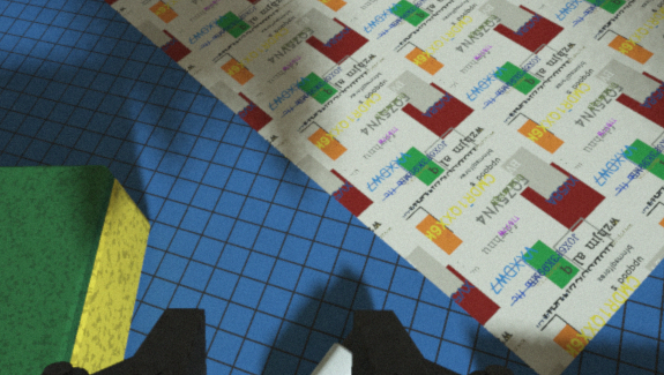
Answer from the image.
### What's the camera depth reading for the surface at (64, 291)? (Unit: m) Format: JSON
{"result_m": 0.150}

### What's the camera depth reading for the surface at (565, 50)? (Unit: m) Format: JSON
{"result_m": 0.229}

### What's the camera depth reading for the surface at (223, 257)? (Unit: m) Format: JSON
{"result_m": 0.195}

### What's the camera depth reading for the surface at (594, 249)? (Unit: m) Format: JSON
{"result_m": 0.188}

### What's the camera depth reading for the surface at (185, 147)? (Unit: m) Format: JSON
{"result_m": 0.219}

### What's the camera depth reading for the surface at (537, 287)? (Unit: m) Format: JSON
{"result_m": 0.183}

